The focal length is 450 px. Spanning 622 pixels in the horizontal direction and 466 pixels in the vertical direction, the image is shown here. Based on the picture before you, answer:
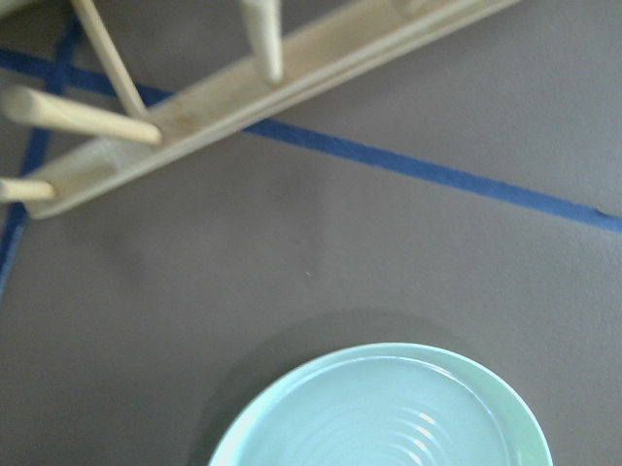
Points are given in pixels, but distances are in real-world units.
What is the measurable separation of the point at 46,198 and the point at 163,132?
67 mm

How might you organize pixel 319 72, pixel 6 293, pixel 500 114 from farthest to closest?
pixel 500 114 > pixel 6 293 > pixel 319 72

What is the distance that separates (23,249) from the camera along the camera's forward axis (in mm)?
235

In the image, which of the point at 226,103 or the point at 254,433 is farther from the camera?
the point at 254,433

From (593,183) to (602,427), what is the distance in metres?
0.150

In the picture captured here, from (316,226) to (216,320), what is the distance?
7.5cm

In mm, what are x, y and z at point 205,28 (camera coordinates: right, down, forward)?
(-56, -109, 238)

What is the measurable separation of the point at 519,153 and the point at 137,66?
8.53 inches

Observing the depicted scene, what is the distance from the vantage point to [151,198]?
24.0 centimetres

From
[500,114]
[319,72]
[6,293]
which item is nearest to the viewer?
[319,72]

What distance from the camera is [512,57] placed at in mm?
257

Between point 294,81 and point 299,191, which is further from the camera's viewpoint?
point 299,191

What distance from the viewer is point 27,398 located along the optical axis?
9.40 inches

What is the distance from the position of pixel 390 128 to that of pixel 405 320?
109mm

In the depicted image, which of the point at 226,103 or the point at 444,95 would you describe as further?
the point at 444,95

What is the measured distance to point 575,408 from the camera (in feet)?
0.901

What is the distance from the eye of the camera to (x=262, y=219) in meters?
0.247

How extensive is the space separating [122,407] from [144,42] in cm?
19.5

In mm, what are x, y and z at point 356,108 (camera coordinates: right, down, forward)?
(25, -70, 249)

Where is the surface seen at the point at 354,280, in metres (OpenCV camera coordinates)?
(0.024, 0.025, 0.255)

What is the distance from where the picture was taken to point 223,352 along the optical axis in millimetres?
248

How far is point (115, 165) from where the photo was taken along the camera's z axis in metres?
0.215

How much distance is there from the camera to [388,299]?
258 mm
